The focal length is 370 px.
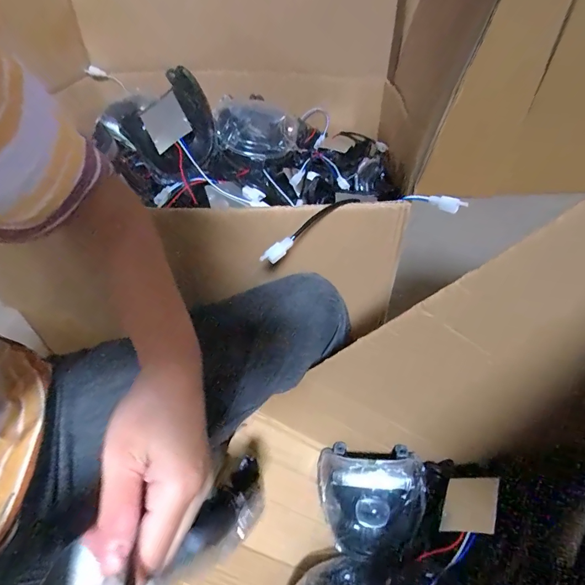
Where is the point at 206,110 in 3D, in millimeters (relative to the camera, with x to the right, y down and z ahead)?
(-125, -262, 537)

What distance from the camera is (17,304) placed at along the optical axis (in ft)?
1.92

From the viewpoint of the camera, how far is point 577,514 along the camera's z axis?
1.142ft

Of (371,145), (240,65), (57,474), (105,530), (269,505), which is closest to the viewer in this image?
(105,530)

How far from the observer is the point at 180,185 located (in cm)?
54.9

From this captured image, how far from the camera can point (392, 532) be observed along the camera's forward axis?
45.2 centimetres

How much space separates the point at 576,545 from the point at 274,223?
16.46 inches

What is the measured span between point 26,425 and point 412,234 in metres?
0.41

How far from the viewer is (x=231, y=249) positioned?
1.429ft

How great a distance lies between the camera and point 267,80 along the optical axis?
1.23 metres

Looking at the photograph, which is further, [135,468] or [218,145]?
[218,145]

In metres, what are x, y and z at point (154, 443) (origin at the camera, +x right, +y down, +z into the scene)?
(-0.070, 0.077, 0.190)

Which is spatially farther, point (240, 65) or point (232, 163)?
point (240, 65)

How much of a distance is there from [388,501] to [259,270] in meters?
0.32

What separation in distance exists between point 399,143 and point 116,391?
0.77m

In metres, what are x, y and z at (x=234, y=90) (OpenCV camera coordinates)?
(-0.208, -0.729, 1.342)

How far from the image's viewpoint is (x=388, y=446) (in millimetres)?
491

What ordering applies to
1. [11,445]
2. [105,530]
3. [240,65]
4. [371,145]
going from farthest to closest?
[240,65], [371,145], [11,445], [105,530]

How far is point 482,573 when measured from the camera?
0.38 meters

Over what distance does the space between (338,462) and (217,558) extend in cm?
17.3

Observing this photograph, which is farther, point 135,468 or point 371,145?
point 371,145

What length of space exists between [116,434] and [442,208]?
1.123ft

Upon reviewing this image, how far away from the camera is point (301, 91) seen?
3.458ft
